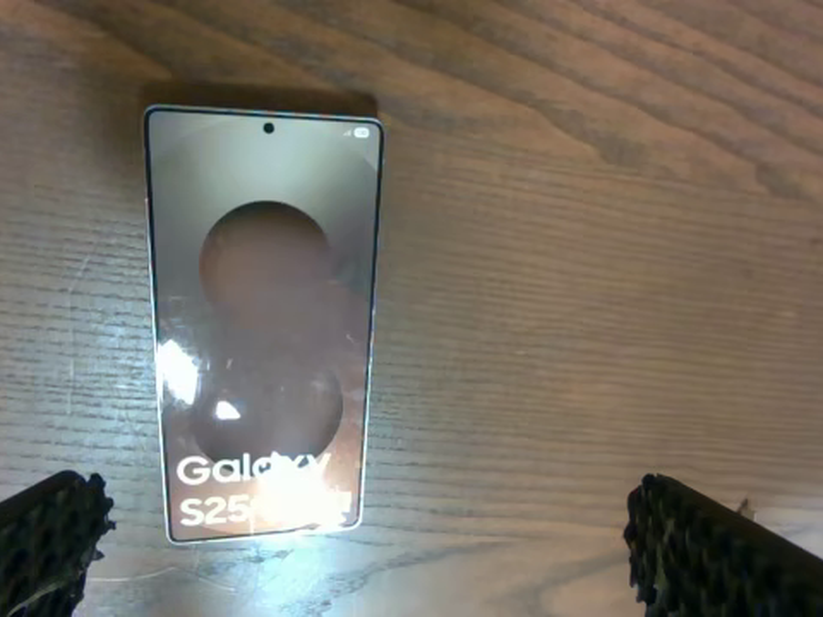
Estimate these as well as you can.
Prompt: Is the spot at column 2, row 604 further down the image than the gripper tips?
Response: Yes.

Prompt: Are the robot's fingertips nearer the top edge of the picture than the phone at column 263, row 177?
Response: No.

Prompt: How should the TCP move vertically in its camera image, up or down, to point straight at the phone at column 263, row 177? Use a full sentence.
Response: In the camera picture, the vertical way to aim at the phone at column 263, row 177 is up.

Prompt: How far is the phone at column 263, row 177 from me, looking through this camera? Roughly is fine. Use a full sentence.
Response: The phone at column 263, row 177 has a depth from the camera of 19 centimeters.

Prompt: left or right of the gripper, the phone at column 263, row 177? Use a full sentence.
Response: The phone at column 263, row 177 lies to the gripper's left.

